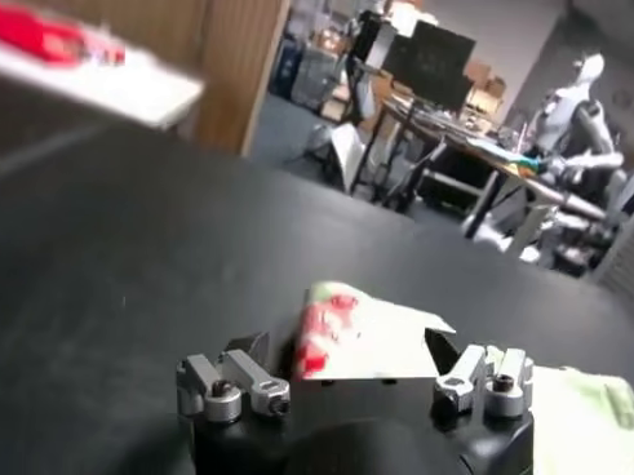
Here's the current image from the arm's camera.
Q: Tell me how far it is between the shirt at (364, 342) and point (616, 218). [cm]
A: about 192.6 centimetres
Q: Given the shirt at (364, 342) and point (590, 21), return the one farther from the camera.
A: point (590, 21)
Q: What depth would a depth sensor at the camera report for point (616, 218) (cm)?
A: about 172.3 centimetres
Q: i need the depth for point (416, 204)
[cm]
A: about 377.2 centimetres
Q: Which is farther out, point (8, 136) or point (482, 29)?
A: point (482, 29)
Q: What is the range offset of point (335, 279) behind point (198, 278) (cm)?
A: about 7.9 centimetres
